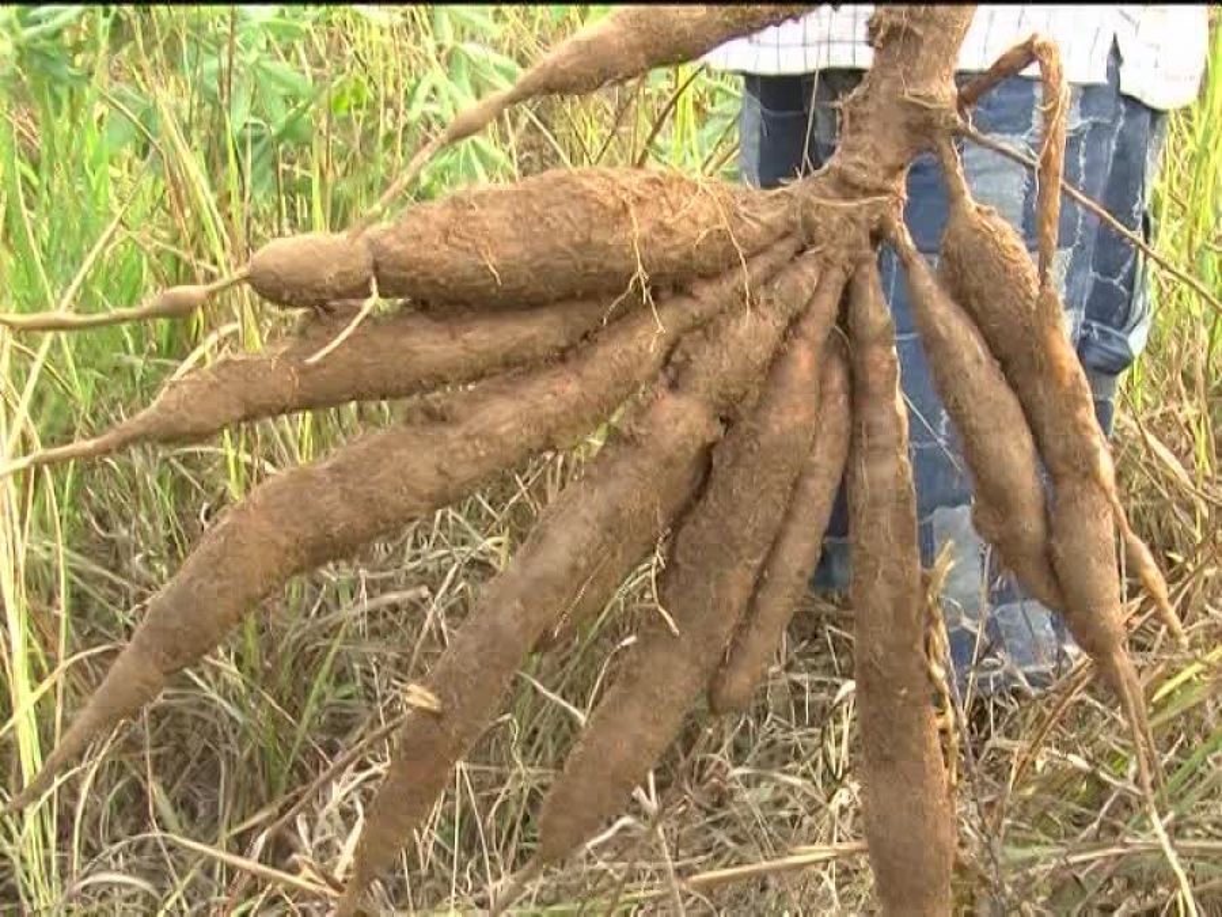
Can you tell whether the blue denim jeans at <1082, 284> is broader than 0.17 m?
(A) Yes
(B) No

A

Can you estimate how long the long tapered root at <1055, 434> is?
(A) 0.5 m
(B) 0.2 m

A

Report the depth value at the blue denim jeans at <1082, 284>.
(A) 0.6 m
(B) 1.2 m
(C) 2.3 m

C

